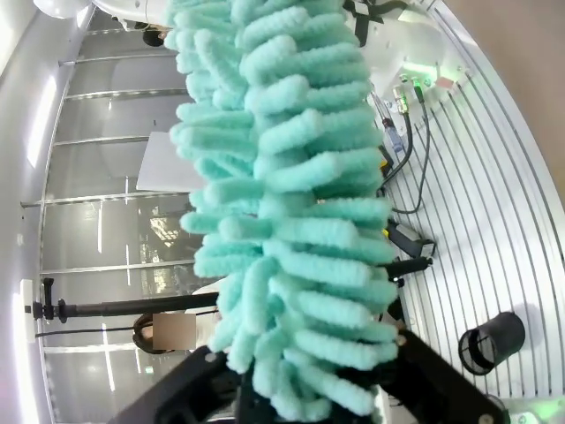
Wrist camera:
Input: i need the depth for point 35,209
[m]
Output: It's about 2.133 m away.
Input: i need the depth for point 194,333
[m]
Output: It's about 1.346 m away.
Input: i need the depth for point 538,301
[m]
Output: It's about 0.372 m away.
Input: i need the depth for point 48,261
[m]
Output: It's about 2.124 m away.
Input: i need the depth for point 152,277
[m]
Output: It's about 2.365 m away.
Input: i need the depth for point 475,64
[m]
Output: It's about 0.451 m away.
